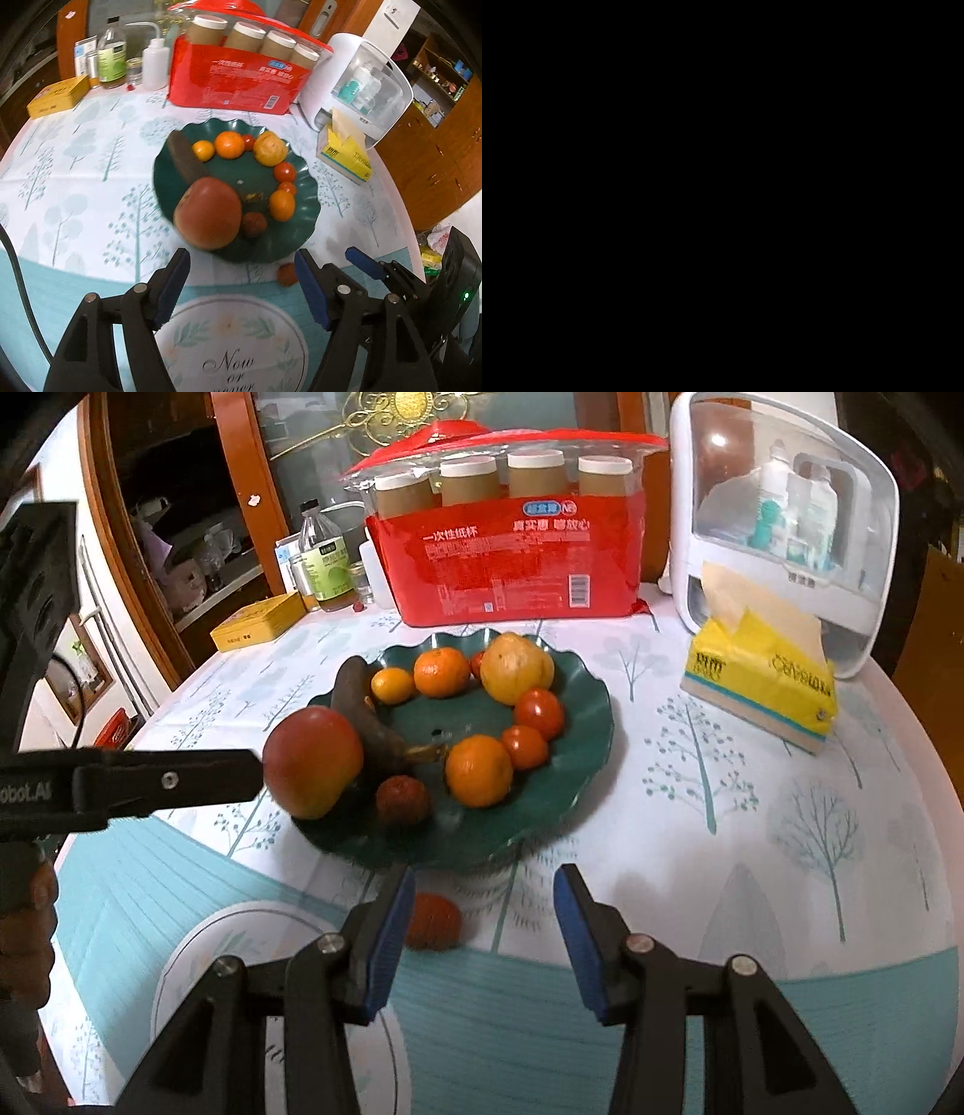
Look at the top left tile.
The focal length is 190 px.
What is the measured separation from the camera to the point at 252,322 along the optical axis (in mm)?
182

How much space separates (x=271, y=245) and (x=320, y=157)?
0.811 ft

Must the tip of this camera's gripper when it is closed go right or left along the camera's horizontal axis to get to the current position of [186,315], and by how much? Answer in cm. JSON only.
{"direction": "left", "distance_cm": 5.6}

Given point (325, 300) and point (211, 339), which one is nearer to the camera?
point (325, 300)

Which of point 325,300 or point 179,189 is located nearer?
point 325,300

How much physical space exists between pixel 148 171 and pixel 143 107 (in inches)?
6.85

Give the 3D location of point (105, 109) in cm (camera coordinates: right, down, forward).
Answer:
(-28.2, -20.1, 27.5)

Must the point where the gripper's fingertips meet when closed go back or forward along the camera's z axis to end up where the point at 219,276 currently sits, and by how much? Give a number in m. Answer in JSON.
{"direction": "forward", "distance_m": 0.069}

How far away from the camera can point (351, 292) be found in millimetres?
68

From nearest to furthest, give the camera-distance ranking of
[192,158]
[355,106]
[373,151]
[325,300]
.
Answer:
[325,300]
[192,158]
[355,106]
[373,151]

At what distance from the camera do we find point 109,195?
0.203m

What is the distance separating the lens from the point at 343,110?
336 mm

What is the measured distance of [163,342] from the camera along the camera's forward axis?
143 mm

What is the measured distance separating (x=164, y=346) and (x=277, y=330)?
131 mm

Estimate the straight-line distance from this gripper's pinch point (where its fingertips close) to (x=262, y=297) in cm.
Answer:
10.5

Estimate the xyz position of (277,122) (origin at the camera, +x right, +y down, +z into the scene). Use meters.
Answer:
(0.087, -0.190, 0.393)

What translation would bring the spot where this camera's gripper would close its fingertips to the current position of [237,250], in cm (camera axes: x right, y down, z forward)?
(-0.3, 1.7, 7.2)

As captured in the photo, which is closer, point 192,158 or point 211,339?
point 211,339

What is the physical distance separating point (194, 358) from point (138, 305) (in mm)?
147

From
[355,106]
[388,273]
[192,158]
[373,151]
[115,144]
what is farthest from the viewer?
[373,151]

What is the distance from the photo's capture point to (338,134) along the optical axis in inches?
13.19

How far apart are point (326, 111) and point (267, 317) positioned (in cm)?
42.3

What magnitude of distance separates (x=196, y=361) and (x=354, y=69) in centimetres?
67.5

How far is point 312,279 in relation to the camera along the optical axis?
3.31 inches

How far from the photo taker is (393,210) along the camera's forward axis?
1.262 ft

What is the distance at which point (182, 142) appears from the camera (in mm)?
225

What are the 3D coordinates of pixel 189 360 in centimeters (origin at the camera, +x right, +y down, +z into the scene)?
(-5.4, 16.7, 14.0)
